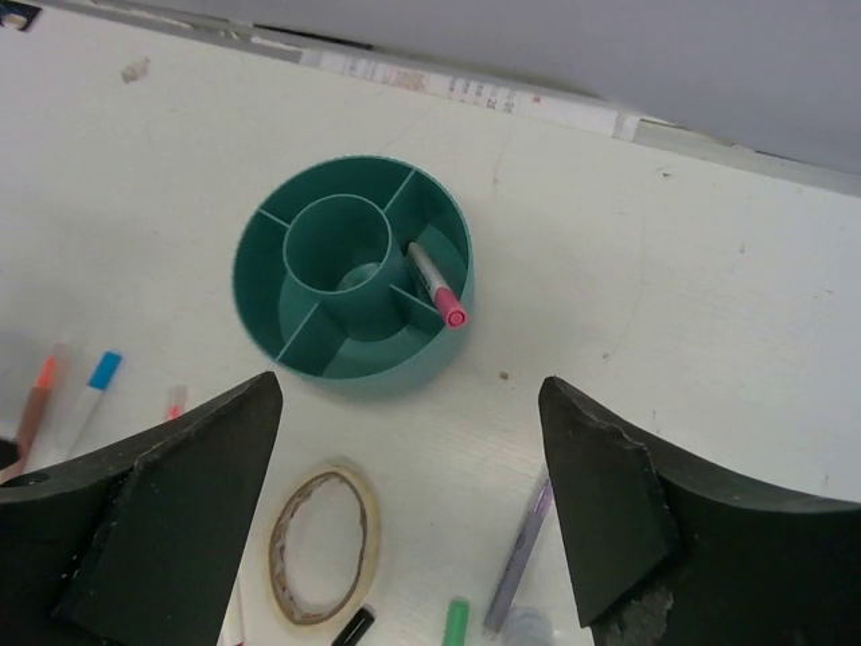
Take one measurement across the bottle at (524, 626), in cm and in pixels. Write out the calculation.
Actual size ~ 3.0 cm
Edge pixels: (503, 626), (550, 626)
Apparent size = 550 - 503 = 47 px
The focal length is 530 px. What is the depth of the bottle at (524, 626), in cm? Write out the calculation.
Distance = focal length * actual size / apparent size = 530 * 3.0 / 47 = 33.8 cm
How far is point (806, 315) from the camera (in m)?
0.367
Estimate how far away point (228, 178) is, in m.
0.466
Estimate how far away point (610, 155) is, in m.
0.424
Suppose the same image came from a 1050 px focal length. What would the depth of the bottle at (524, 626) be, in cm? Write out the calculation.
Distance = focal length * actual size / apparent size = 1050 * 3.0 / 47 = 67.0 cm
